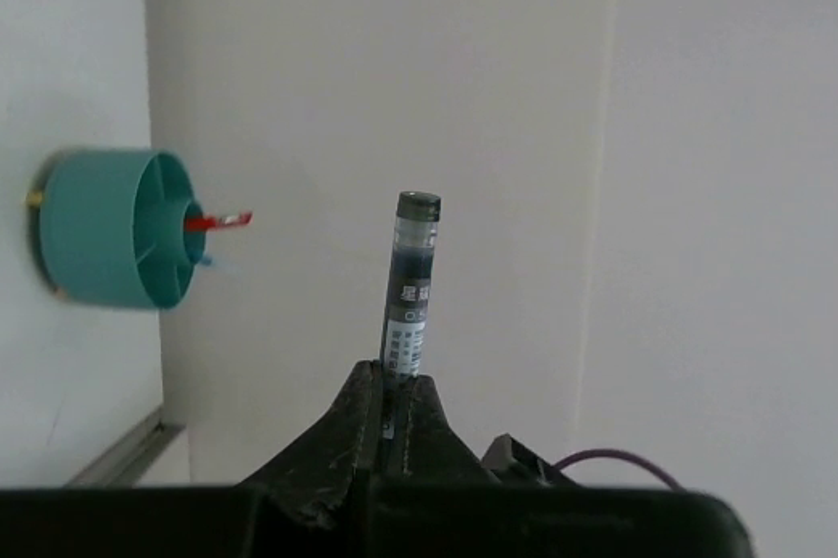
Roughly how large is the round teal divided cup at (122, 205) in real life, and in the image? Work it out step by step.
True size ≈ 13.4 cm
Endpoints: (122, 150), (122, 306)
Size in the image = 306 - 150 = 156 px
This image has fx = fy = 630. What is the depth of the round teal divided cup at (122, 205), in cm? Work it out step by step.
Depth = focal length · true size / size in the image = 630 · 13.4 / 156 = 54.1 cm
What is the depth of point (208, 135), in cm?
80.1
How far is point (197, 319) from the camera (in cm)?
85.0
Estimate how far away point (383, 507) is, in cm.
3.6
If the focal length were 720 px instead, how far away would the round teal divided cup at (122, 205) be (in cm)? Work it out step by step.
Depth = focal length · true size / size in the image = 720 · 13.4 / 156 = 61.8 cm
